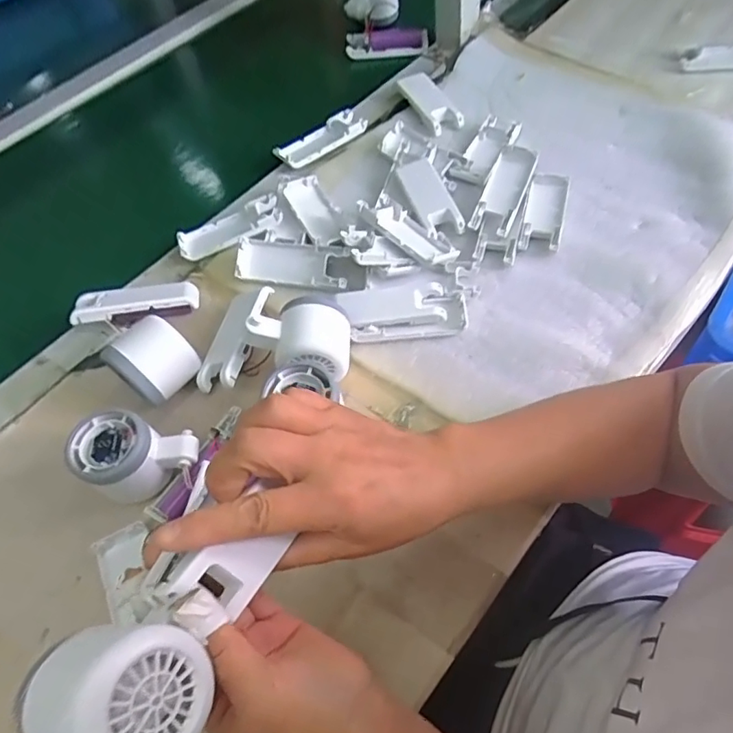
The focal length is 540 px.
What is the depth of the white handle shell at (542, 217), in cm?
54.1
